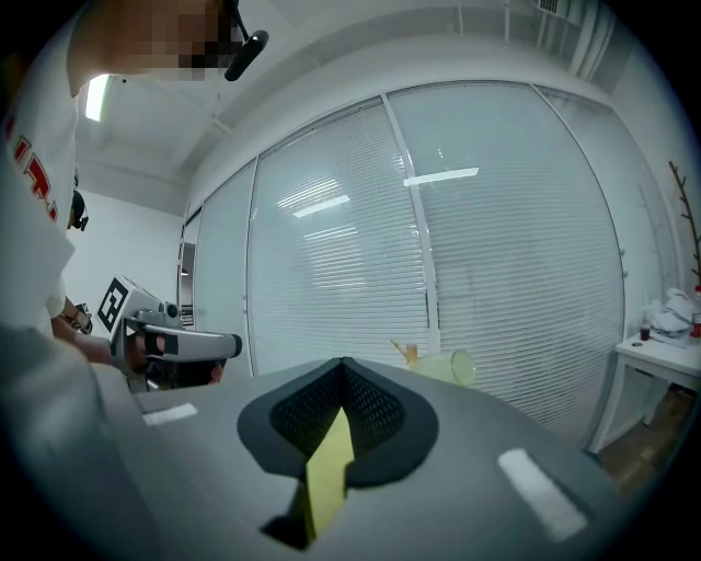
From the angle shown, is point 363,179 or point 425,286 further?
point 363,179

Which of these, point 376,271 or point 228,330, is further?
point 228,330

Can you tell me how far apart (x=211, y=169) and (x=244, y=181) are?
1.264 meters

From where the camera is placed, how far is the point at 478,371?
19.38 inches

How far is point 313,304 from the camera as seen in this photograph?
0.793 metres

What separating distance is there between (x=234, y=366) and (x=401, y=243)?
1.414 meters

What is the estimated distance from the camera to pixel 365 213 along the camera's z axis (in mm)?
726

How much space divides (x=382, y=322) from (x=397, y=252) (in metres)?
0.298

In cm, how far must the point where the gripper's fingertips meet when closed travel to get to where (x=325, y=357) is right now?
73.5

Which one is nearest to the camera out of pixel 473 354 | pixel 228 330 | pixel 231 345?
pixel 231 345

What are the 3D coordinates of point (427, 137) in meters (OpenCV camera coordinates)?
(0.374, -0.681, 0.618)

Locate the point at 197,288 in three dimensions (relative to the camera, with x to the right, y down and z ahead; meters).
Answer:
(-1.629, 0.119, 1.388)

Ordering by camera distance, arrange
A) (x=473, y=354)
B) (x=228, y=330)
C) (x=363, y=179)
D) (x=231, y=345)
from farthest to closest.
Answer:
(x=228, y=330) > (x=363, y=179) > (x=473, y=354) > (x=231, y=345)

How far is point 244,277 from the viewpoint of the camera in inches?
39.61

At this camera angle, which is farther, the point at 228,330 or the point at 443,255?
the point at 228,330

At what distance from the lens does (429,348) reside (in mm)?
593

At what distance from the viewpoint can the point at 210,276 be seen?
49.27 inches

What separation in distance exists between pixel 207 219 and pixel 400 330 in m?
2.088

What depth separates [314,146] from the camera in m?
0.882

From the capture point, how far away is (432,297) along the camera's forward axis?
571 millimetres

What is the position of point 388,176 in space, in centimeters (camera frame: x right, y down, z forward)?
(17.4, -46.8, 69.1)

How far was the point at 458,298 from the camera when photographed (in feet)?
1.814

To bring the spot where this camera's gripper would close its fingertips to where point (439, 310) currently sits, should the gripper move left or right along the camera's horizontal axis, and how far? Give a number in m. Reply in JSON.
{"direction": "right", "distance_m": 0.344}

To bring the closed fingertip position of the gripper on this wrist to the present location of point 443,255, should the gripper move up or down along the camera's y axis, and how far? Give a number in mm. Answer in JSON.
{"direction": "up", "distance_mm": 136}

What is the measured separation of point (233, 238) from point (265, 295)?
602mm

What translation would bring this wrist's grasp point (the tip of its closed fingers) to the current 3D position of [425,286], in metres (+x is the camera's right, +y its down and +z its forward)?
(0.301, -0.018, 0.510)

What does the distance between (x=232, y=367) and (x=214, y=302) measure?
1.897 feet
